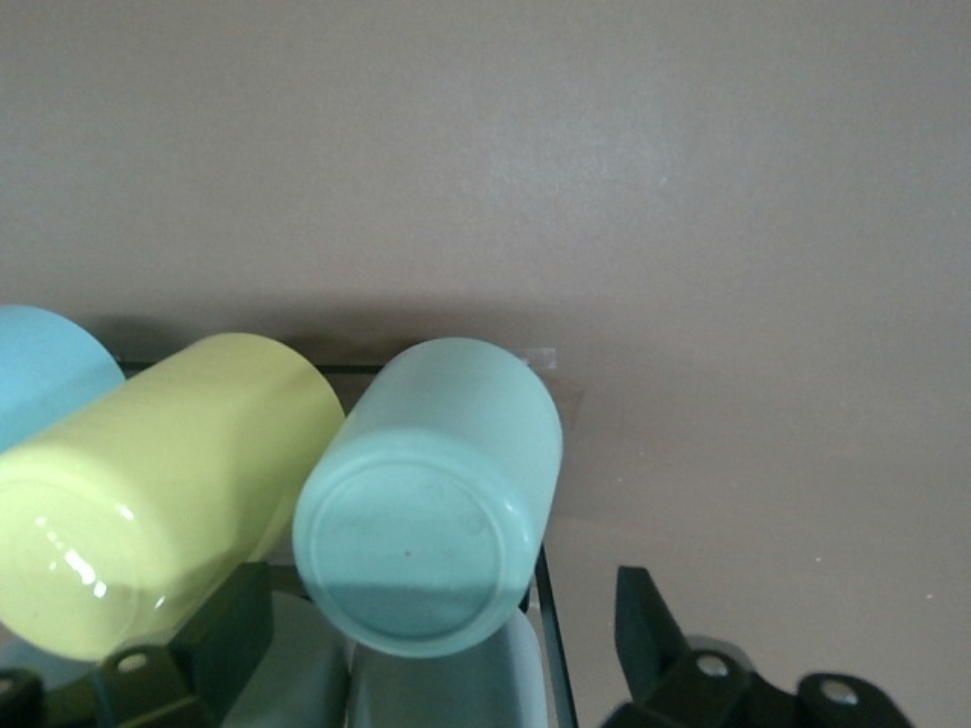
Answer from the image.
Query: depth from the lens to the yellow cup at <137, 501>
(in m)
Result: It's 0.132m away.
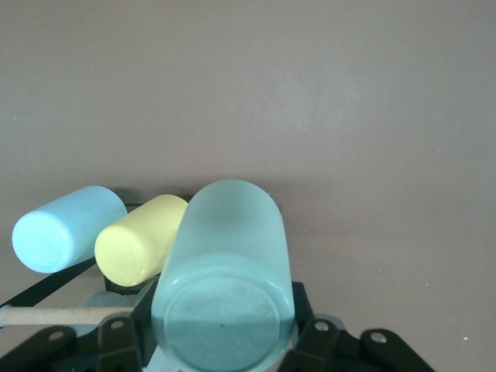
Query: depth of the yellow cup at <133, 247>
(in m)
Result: It's 0.252m away.
